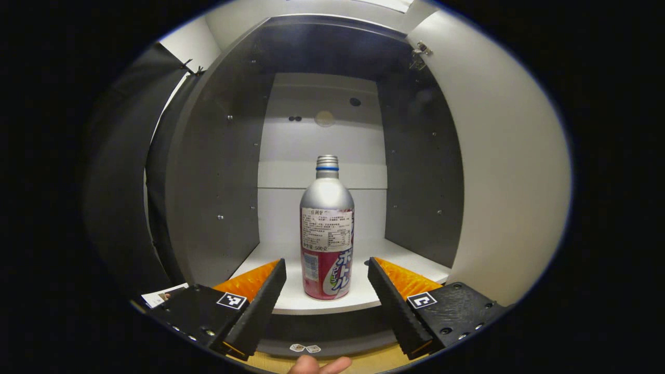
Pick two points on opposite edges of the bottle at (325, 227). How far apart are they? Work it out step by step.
Actual size ≈ 5.2 cm
Edge pixels: (300, 227), (353, 227)
Apparent size = 353 - 300 = 53 px
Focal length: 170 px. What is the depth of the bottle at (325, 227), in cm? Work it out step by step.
Distance = focal length · actual size / apparent size = 170 · 5.2 / 53 = 16.7 cm
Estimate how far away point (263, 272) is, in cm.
11.2
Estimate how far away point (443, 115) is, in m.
0.21
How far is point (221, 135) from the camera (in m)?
0.18
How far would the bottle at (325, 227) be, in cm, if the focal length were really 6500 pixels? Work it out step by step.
Distance = focal length · actual size / apparent size = 6500 · 5.2 / 53 = 637.7 cm
